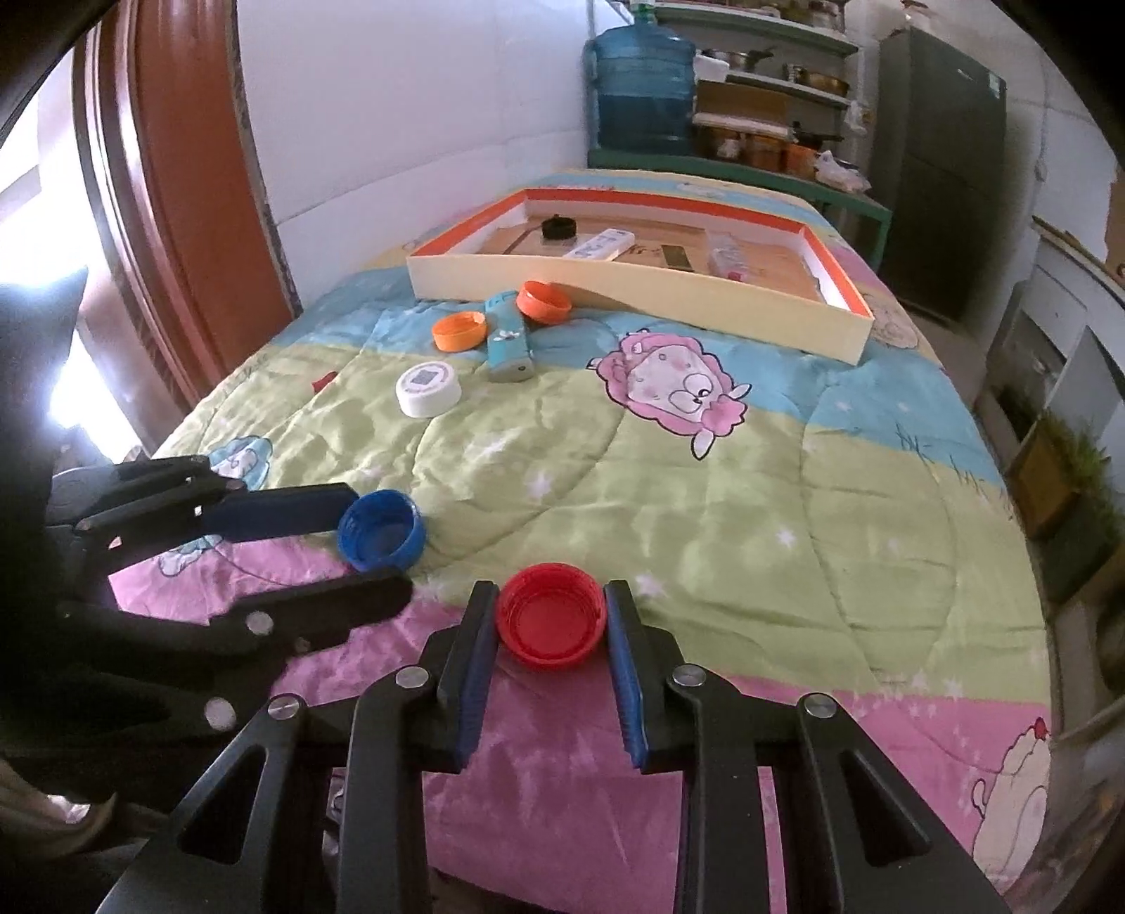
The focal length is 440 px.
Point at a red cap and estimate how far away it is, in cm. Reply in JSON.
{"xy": [550, 623], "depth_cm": 11.9}
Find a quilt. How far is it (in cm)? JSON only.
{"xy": [704, 507], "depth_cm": 14.9}
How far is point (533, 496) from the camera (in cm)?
15.7
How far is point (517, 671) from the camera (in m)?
0.12
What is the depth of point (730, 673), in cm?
10.9
